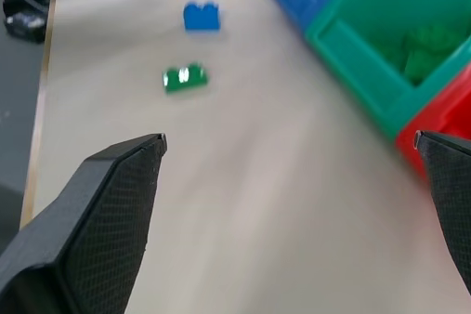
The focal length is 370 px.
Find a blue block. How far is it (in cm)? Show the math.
Position in the image: (202, 16)
Edge pixels: (183, 15), (219, 15)
Size in pixels = 219 − 183 = 36 px
Actual size ≈ 3.3 cm
Distance from the camera = focal length × actual size ÷ size in pixels = 370 × 3.3 ÷ 36 = 33.9 cm
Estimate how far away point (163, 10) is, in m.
0.383
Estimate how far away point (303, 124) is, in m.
0.251
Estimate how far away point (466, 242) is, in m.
0.078
